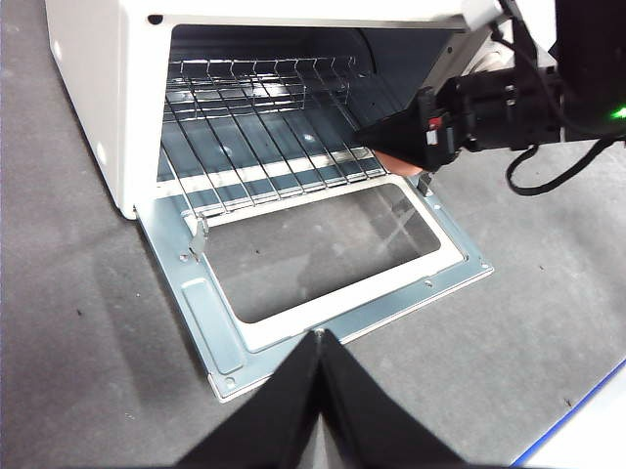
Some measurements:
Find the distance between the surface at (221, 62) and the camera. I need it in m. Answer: Roughly 0.448 metres.
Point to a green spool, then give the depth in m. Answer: I can't find the green spool in this picture.
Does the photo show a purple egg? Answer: no
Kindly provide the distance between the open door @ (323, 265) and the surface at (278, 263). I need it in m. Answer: Around 0.045 metres, point to point.
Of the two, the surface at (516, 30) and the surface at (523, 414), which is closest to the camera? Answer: I'd say the surface at (516, 30).
